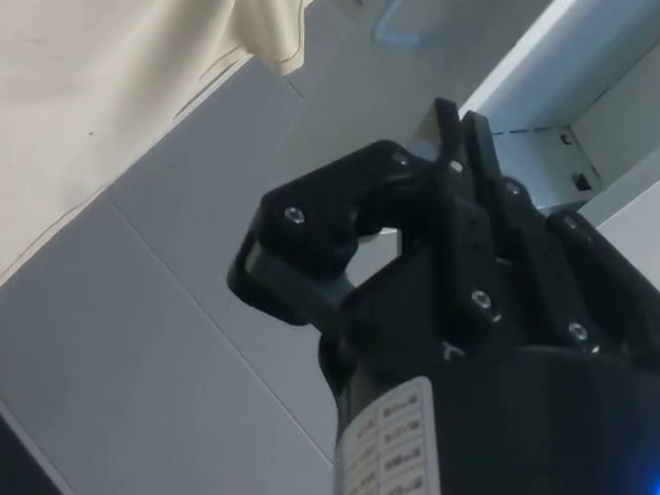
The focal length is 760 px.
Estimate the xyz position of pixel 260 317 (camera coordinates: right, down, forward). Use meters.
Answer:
(-0.126, 0.128, 1.402)

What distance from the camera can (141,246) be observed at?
4.733 ft

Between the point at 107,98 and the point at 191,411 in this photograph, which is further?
the point at 191,411

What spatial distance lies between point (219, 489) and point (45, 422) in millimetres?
353

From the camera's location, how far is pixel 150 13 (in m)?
0.59

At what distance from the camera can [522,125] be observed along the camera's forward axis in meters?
0.47

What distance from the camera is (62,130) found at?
2.137 feet

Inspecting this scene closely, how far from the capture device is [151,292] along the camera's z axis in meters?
1.44

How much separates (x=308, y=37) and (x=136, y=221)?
468 mm

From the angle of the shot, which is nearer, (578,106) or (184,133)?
(578,106)

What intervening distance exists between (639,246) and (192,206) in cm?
80.2

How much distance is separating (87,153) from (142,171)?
750mm

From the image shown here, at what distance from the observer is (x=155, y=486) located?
1.42 metres

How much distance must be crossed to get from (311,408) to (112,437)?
376 millimetres

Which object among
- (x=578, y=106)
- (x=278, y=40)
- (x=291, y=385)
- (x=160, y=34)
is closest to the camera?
(x=578, y=106)

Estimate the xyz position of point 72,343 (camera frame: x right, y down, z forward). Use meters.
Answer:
(-0.482, 0.180, 1.454)

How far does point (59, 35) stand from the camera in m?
0.54

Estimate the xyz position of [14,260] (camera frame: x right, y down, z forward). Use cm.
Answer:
(-32.2, 1.4, 79.7)

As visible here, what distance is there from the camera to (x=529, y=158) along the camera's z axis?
1.541 ft

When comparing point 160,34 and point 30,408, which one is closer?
point 160,34

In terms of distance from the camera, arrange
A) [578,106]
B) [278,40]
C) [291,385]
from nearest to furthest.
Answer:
1. [578,106]
2. [278,40]
3. [291,385]

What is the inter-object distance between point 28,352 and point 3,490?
10.25 inches

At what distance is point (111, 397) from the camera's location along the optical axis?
1.44 meters
